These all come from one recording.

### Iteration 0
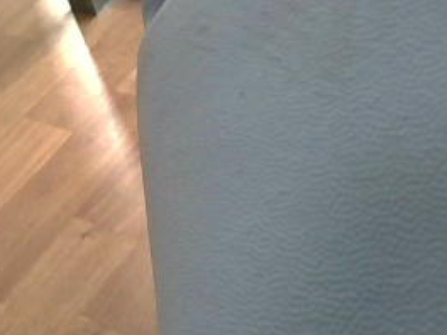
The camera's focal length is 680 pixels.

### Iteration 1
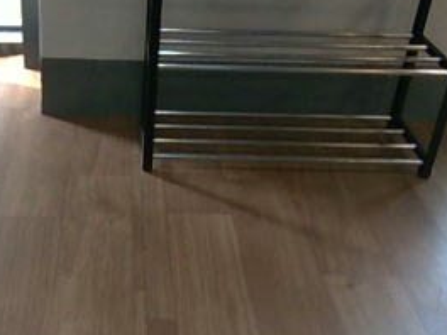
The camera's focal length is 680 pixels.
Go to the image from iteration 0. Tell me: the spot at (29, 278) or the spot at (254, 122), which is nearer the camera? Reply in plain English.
That's the spot at (254, 122).

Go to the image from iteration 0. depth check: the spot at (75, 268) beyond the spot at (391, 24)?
Yes.

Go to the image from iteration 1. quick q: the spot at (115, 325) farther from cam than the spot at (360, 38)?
No.

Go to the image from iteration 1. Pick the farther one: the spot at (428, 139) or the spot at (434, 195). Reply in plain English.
The spot at (428, 139) sits farther back.

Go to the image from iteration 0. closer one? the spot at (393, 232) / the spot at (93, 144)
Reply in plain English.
The spot at (393, 232), I think.

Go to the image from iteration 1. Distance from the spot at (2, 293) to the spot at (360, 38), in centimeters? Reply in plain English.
Straight line: 85.7 centimetres.

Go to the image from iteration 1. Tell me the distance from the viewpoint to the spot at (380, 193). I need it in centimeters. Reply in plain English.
117.3 centimetres, roughly.

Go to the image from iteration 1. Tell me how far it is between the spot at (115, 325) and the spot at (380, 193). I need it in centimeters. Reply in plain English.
Around 54.8 centimetres, point to point.

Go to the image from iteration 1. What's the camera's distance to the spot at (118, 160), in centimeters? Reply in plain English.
It's about 121.6 centimetres away.

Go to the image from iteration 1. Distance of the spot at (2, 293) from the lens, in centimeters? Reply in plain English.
I'd estimate 84.0 centimetres.

